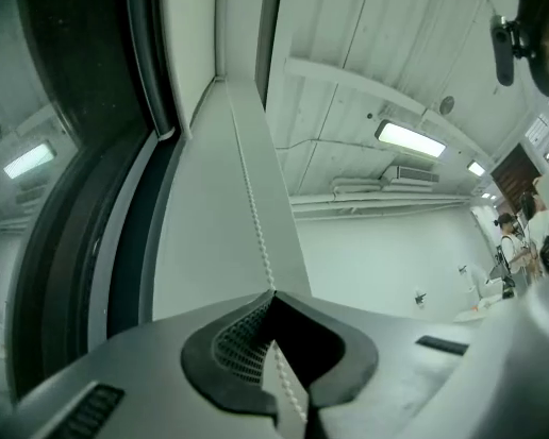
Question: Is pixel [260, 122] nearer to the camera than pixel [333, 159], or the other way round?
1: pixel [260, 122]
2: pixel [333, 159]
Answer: 1

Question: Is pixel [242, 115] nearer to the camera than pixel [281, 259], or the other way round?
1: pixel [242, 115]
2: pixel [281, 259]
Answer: 2

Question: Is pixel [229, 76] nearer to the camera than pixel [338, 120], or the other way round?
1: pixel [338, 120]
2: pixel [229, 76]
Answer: 2

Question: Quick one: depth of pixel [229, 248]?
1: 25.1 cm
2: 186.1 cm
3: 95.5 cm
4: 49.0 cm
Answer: 1

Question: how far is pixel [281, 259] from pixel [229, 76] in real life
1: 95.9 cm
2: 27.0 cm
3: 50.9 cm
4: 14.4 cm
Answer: 1

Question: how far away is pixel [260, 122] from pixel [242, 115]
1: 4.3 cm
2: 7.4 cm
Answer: 2

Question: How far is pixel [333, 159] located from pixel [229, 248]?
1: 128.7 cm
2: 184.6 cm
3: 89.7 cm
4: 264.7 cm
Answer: 2

